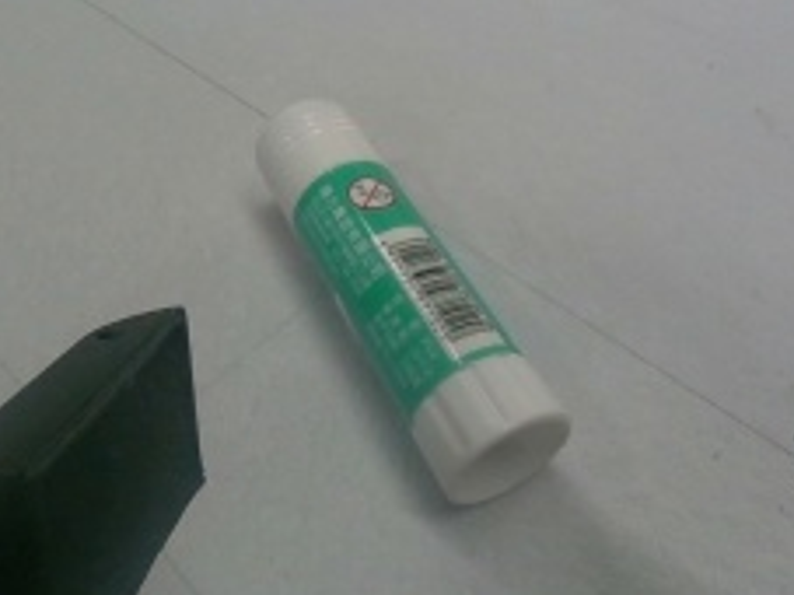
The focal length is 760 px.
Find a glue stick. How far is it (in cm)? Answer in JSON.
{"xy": [410, 295], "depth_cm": 14.1}
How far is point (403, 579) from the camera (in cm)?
13.5
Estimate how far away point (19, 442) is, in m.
0.07
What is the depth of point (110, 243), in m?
0.19
